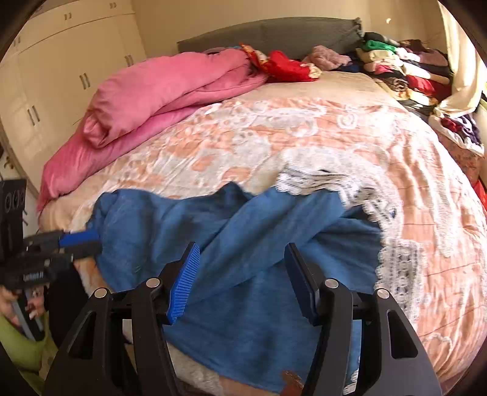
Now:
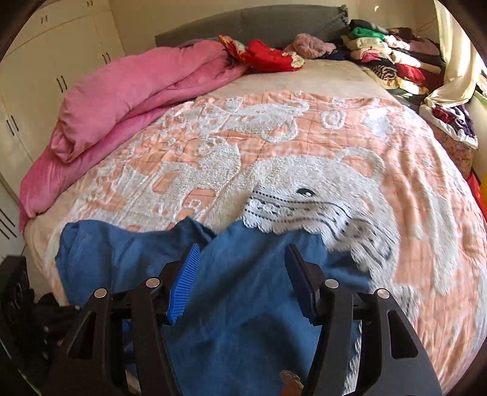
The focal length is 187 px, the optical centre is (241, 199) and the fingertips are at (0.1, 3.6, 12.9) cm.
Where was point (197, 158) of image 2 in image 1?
[232, 146]
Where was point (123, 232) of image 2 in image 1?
[164, 199]
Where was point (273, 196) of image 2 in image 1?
[300, 171]
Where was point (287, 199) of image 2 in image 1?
[311, 173]
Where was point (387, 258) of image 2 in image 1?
[394, 216]
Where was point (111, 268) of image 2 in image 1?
[153, 226]
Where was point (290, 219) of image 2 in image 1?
[314, 185]
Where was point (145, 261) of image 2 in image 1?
[189, 218]
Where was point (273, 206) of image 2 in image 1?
[300, 178]
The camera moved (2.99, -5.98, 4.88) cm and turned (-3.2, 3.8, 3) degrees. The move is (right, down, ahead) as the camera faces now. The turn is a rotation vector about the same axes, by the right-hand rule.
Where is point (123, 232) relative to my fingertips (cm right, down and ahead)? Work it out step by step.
In image 1: (164, 199)
Lens distortion: too large to triangulate
Depth ≈ 23.3 cm
Right of the camera ≈ -17.4 cm
Down from the camera ≈ 4.8 cm
From the fingertips = (right, down, depth) − fingertips = (-17.4, 4.8, 23.3) − (0.1, 3.6, 12.9) = (-17.5, 1.2, 10.4) cm
Is that point where the fingertips would close? no
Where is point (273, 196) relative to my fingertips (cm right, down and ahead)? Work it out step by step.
In image 1: (300, 171)
Lens distortion: small
Without the rotation = (300, 171) rotated by (3.2, -3.8, -3) degrees = (285, 158)
Disparity in y = 158 − 196 = -38 px
Pixels from centre = 158 − 199 = -41 px
Depth = (focal length × move down − pixels from centre × move ahead) / disparity = (187 × (-5.98) − (-41) × 4.88) / (-38) = (-1118.26 − (-200.08)) / (-38) = -918.18 / (-38) = 24.2 cm
Right of the camera = (x − centre x) × depth / focal length = (273 − 241) × 24.2 / 187 = 4.1 cm
Down from the camera = (y − centre y) × depth / focal length = (196 − 199) × 24.2 / 187 = -0.4 cm
From the fingertips = (right, down, depth) − fingertips = (4.1, -0.4, 24.2) − (0.1, 3.6, 12.9) = (4.0, -4.0, 11.3) cm
Is that point where the fingertips would close? no
